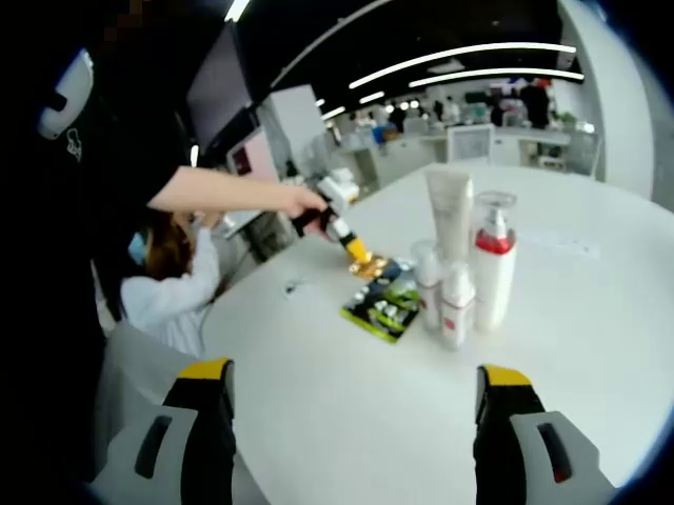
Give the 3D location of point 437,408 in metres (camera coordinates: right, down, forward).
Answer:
(0.090, 0.150, 0.183)

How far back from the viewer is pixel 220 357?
13.50 inches

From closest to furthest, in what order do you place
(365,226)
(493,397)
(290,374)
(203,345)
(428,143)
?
(493,397) < (290,374) < (203,345) < (365,226) < (428,143)

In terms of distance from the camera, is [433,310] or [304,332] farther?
[304,332]

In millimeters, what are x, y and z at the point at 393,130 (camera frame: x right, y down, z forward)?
(601, -1839, 2675)

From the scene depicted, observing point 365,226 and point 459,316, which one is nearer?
point 459,316

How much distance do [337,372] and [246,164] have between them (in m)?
0.81

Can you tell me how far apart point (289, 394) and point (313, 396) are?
0.04 metres

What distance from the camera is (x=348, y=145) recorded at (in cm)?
326.0

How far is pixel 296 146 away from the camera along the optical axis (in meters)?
3.91

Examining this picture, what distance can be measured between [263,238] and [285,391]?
2.10 m

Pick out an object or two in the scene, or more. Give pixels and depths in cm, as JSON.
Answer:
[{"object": "red collar", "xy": [495, 243], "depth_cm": 17.4}, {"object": "round white bench", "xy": [348, 410], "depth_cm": 21.3}]

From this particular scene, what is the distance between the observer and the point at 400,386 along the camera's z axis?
220 millimetres

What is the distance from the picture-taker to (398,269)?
0.40m

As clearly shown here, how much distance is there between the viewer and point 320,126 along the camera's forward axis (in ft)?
13.56

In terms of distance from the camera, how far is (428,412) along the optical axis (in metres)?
0.18

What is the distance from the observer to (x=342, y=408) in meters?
0.22

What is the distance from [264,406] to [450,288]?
27.1 centimetres
